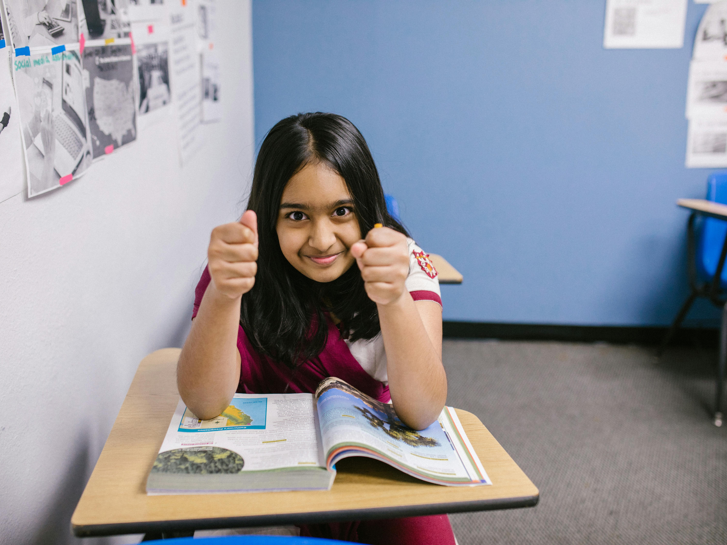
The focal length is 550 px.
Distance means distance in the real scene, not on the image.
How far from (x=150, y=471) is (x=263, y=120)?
2.31 metres

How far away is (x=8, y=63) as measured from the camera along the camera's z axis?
73cm

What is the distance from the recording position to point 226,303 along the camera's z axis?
29.2 inches

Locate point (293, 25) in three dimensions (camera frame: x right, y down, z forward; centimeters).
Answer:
(-33, -117, 259)

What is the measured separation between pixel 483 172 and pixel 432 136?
12.0 inches

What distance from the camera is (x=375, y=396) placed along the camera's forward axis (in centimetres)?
102

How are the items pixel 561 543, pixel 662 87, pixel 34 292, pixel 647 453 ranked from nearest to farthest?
1. pixel 34 292
2. pixel 561 543
3. pixel 647 453
4. pixel 662 87

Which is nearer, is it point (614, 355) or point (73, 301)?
point (73, 301)

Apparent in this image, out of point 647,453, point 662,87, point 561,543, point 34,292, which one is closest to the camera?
point 34,292

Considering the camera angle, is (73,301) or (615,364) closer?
(73,301)

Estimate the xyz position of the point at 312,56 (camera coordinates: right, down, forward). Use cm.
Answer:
(-24, -104, 262)

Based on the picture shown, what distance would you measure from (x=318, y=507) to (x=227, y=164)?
1.90 m

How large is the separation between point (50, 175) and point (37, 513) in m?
0.52

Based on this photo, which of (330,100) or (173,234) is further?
(330,100)

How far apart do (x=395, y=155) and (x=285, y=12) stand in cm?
84

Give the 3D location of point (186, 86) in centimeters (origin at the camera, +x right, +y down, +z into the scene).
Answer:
(-53, -55, 162)

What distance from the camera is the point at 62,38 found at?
0.88 metres

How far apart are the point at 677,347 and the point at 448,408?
2.45 meters

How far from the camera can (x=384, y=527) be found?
2.80 ft

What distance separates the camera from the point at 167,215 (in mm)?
1462

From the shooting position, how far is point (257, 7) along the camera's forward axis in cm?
258

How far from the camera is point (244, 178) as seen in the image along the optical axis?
2.66 meters

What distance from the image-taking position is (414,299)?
938 millimetres
